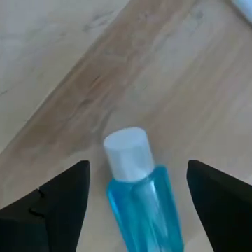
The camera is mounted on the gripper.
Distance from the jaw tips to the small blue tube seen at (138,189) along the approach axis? 0.4 inches
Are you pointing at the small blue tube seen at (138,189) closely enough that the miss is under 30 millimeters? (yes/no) yes
